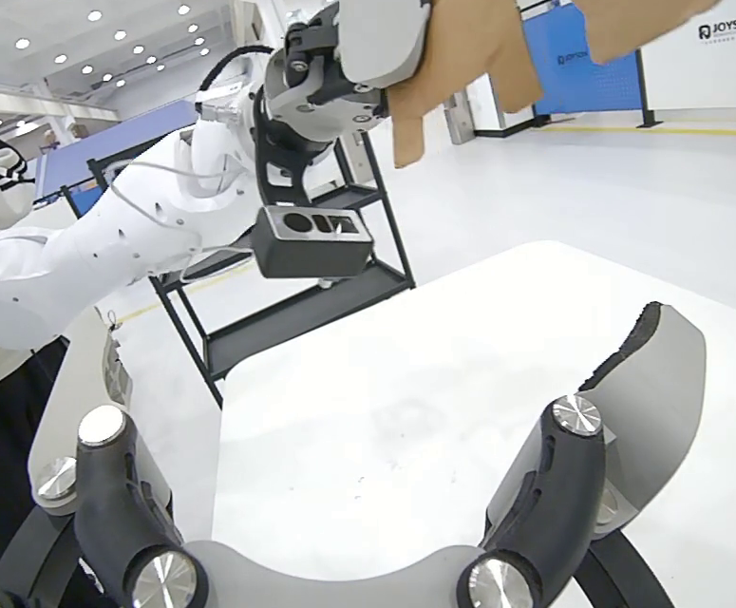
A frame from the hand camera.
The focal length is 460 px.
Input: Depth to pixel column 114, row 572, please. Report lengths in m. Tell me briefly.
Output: 0.063 metres from the camera.
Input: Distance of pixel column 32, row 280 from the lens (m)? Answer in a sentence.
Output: Its depth is about 0.410 metres.
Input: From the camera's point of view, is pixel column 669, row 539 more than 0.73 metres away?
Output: no
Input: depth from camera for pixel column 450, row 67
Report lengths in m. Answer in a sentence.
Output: It's roughly 0.184 metres from the lens.
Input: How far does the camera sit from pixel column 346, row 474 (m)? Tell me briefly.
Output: 0.468 metres.
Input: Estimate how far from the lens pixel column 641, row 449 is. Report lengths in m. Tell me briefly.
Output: 0.084 metres or so.
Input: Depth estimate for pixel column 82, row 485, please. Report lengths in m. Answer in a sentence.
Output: I'd estimate 0.078 metres.
